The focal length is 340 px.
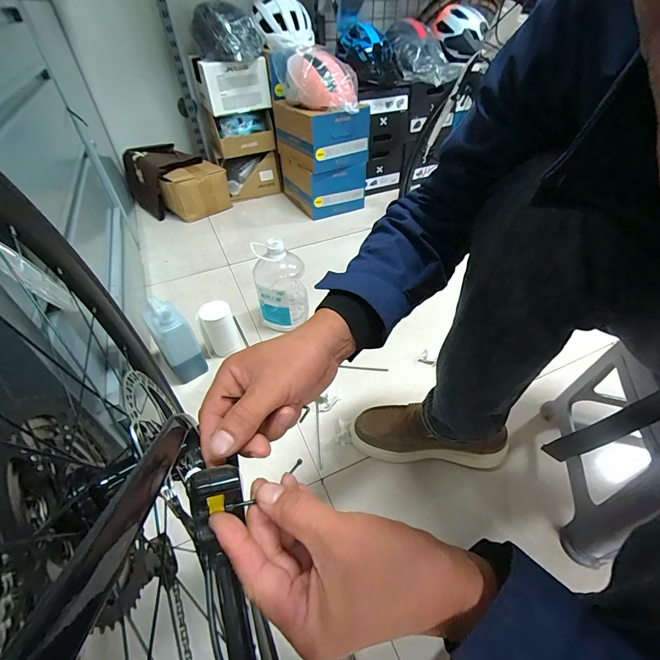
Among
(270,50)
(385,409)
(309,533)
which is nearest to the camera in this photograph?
(309,533)

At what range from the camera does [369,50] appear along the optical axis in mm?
1213

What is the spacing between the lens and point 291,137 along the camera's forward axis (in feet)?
4.071

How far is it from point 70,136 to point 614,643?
136.4 centimetres

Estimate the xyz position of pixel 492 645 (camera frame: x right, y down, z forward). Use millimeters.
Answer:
(84, 164, 178)

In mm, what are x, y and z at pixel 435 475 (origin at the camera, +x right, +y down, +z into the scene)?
(192, 264, 626)

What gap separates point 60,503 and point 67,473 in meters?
0.027

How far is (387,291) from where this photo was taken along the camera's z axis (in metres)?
0.351

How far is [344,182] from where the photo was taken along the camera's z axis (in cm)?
128.8

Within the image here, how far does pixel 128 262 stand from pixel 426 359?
0.968 m

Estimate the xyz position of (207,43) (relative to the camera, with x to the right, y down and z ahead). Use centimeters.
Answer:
(-38.5, -90.2, 108.4)

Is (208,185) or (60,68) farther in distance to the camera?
(208,185)

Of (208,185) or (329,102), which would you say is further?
(208,185)

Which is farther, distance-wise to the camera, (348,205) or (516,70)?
(348,205)

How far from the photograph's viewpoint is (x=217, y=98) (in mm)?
1208

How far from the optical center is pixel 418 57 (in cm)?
122.2

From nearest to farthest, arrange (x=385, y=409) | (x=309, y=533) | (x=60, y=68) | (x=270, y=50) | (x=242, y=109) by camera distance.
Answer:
(x=309, y=533) → (x=385, y=409) → (x=60, y=68) → (x=270, y=50) → (x=242, y=109)

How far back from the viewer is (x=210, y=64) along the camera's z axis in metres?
1.127

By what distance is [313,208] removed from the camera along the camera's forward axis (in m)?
1.315

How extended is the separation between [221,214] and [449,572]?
1.431 metres

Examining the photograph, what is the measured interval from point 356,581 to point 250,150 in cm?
150.3

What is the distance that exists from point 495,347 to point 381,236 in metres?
0.175

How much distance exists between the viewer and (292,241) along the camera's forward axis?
1284 mm
